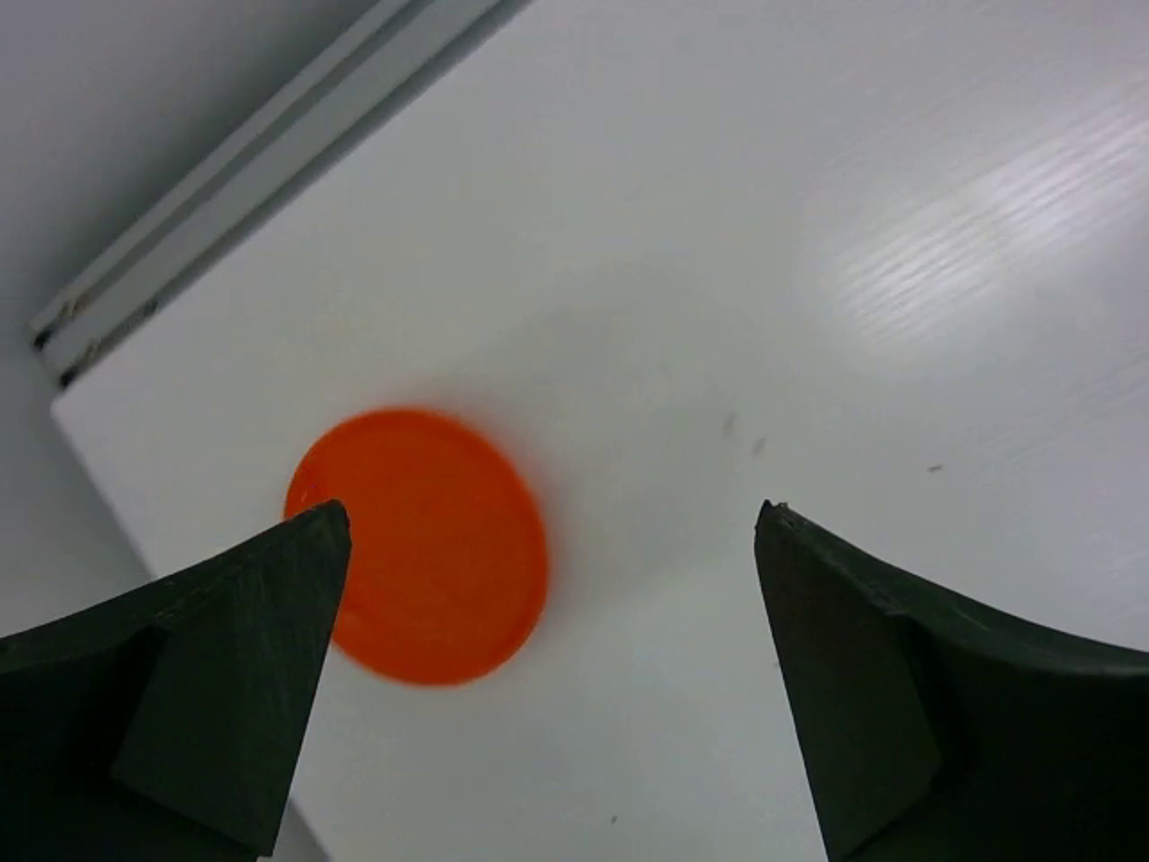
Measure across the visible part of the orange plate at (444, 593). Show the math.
Physical size ≈ 14.9 cm
Edges: (373, 412), (475, 677)
Size in the image = √((475 − 373)² + (677 − 412)²) = 284 px
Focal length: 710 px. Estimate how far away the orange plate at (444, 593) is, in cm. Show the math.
Depth = focal length × physical size / size in the image = 710 × 14.9 / 284 = 37.2 cm
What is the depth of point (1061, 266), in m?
0.286
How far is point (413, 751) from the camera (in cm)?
40.5
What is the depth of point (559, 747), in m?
0.381
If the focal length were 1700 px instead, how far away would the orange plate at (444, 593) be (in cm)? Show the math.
Depth = focal length × physical size / size in the image = 1700 × 14.9 / 284 = 89.2 cm
